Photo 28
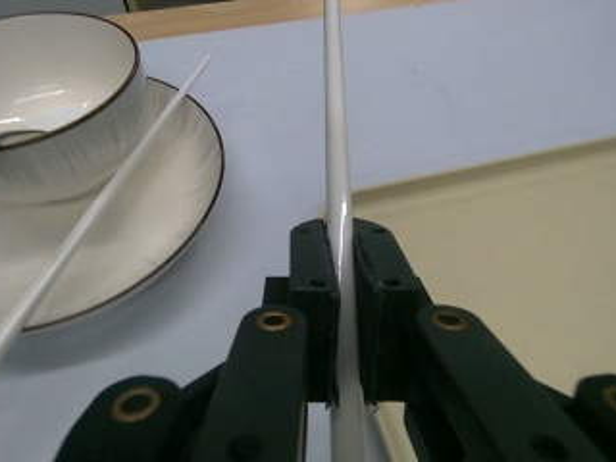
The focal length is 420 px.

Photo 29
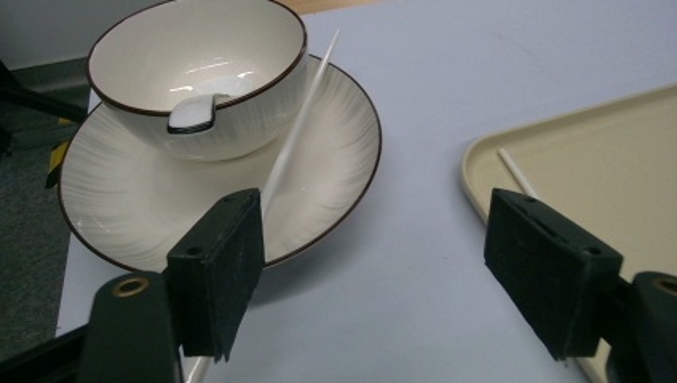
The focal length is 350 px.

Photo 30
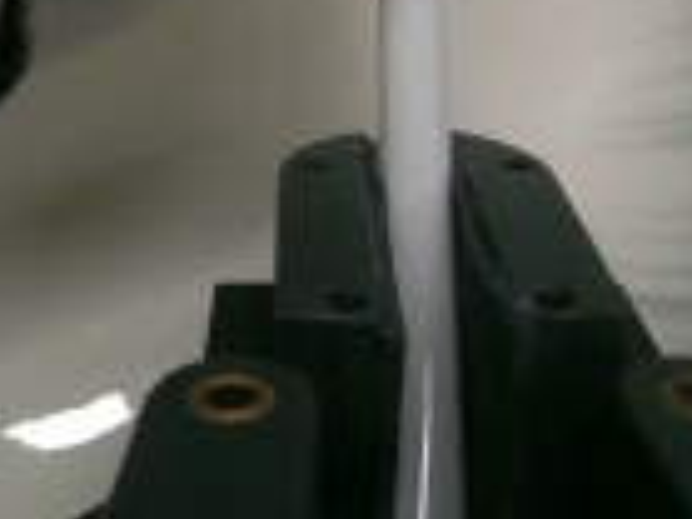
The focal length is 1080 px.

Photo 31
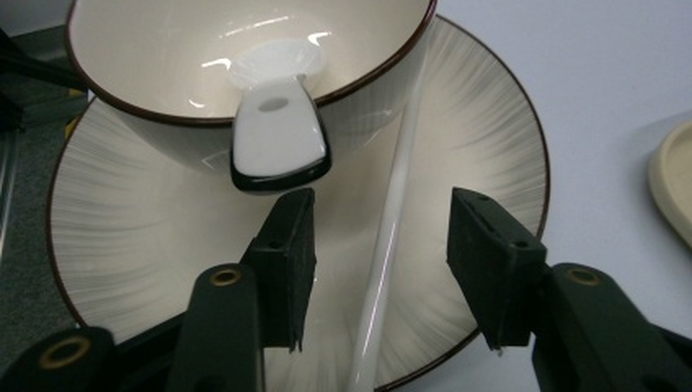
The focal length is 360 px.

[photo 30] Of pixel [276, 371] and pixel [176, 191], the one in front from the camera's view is pixel [276, 371].
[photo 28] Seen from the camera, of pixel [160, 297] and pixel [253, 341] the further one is pixel [160, 297].
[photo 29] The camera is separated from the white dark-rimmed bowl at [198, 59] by 9 in.
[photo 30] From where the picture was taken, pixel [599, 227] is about 5 in away.
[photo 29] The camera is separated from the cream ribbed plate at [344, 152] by 9 in.
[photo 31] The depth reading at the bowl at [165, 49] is 5 in.
